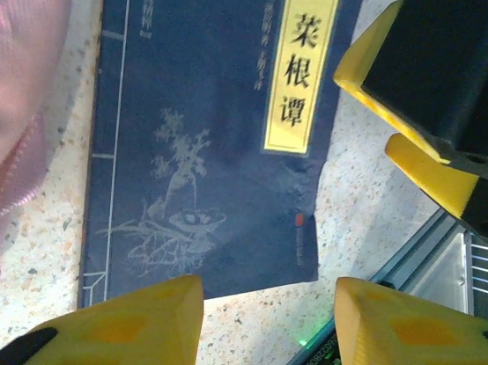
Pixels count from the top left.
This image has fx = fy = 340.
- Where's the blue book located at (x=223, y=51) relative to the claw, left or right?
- left
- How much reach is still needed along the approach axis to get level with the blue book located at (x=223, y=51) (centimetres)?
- 10.7 centimetres
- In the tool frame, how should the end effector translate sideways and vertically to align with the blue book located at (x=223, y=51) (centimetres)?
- left by 2.3 centimetres; up by 4.8 centimetres
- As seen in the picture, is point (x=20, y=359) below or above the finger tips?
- below
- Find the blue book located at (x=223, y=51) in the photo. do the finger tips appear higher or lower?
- lower
